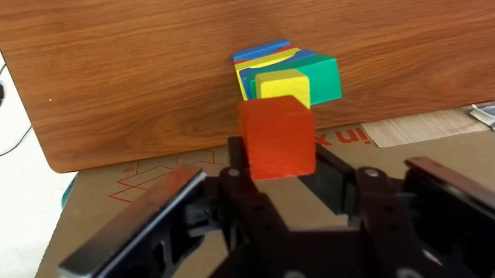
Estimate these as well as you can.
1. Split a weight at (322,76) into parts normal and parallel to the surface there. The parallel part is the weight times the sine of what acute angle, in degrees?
3 degrees.
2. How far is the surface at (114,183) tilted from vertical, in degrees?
14 degrees.
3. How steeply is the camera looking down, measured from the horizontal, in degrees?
63 degrees.
